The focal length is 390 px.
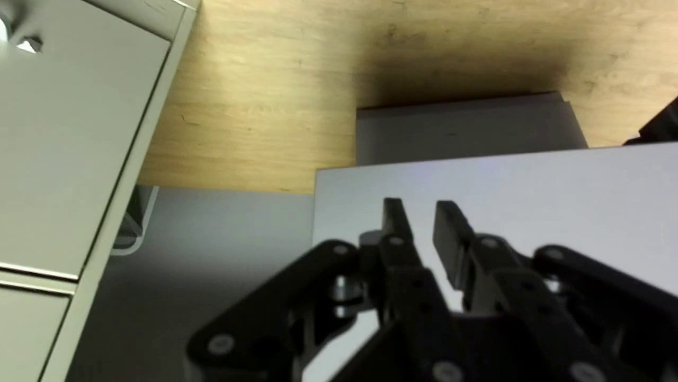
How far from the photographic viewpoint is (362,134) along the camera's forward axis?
0.733 m

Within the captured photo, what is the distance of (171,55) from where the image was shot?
524 mm

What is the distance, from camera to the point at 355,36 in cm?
63.8

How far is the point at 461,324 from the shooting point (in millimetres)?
89

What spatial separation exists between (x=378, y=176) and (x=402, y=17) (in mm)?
395

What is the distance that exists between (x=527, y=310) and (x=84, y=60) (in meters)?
0.543

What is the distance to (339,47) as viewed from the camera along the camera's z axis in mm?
658

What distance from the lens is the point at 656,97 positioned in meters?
0.742

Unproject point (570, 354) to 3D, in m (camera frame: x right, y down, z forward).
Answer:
(0.043, 0.030, 0.073)

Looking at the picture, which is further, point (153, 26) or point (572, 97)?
point (572, 97)

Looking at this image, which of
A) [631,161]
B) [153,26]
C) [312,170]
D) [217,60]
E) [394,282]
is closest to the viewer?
[394,282]

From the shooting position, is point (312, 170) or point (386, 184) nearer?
point (386, 184)

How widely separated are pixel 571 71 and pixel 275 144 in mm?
601

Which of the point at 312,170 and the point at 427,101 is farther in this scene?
the point at 312,170

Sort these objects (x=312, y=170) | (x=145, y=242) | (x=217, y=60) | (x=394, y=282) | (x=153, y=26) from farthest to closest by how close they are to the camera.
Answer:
(x=145, y=242) → (x=312, y=170) → (x=217, y=60) → (x=153, y=26) → (x=394, y=282)

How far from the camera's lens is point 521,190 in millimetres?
297

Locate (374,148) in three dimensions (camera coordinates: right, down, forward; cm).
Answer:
(6.0, -8.0, 70.9)

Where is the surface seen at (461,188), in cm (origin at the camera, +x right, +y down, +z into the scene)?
(9.4, -0.4, 30.4)

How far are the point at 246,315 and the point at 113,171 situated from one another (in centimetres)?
42.7

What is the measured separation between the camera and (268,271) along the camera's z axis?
1234 mm

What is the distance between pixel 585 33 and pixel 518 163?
472mm

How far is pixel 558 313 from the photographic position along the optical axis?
8.7 cm

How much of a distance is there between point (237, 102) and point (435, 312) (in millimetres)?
754
